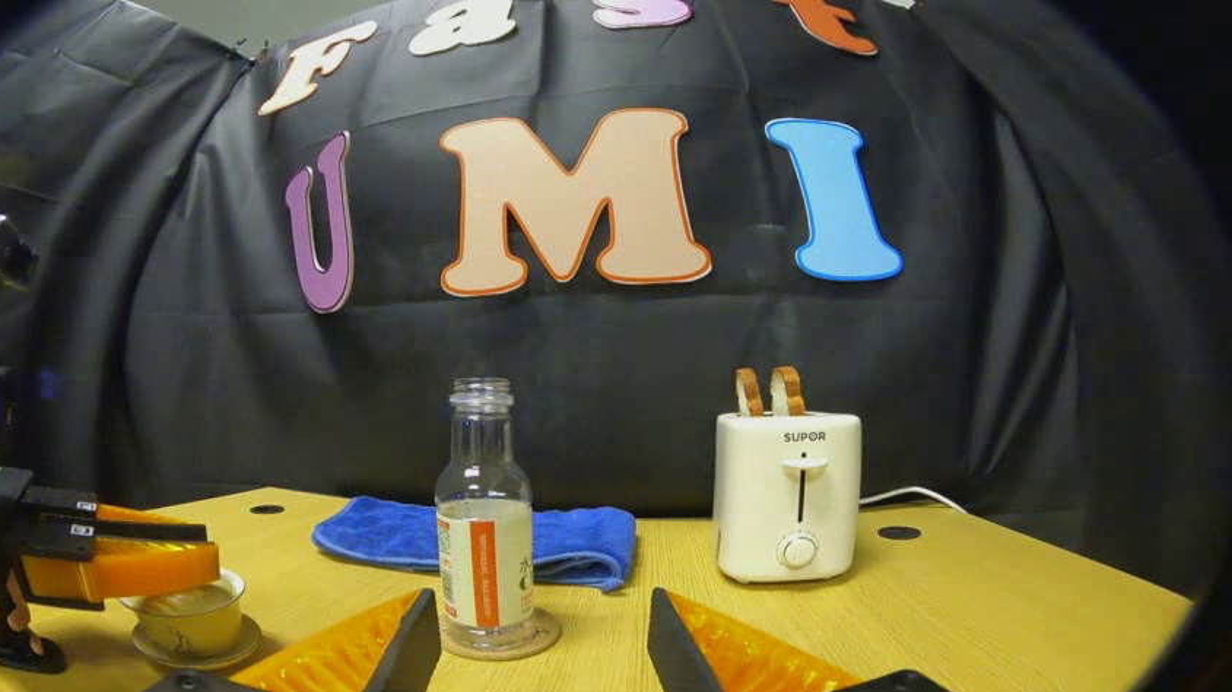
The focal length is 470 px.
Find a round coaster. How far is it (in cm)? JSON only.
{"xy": [545, 621], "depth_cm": 29.9}
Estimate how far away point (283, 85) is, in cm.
76.3
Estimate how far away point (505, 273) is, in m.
0.602
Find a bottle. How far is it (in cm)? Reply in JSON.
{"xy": [486, 548], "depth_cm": 25.1}
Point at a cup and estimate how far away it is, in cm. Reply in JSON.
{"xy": [194, 616], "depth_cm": 17.1}
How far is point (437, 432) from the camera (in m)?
0.651
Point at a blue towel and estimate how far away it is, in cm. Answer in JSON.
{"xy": [383, 533], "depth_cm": 44.7}
